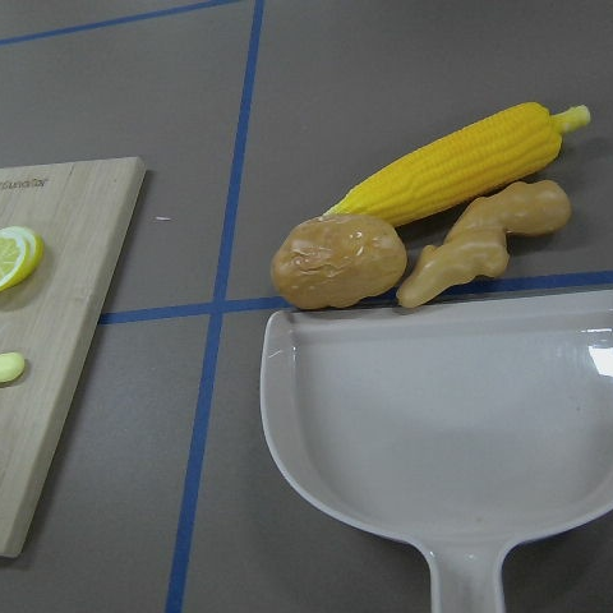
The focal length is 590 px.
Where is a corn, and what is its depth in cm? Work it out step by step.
Pixel: (460, 160)
Edges: (445, 136), (472, 198)
Size in the image = sqrt((472 - 445)^2 + (198 - 136)^2) = 68 px
True size ≈ 4.7 cm
Depth = focal length * true size / size in the image = 590 * 4.7 / 68 = 40.8 cm
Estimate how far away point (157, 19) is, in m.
0.65
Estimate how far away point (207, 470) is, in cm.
37.9
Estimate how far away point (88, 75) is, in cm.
62.8
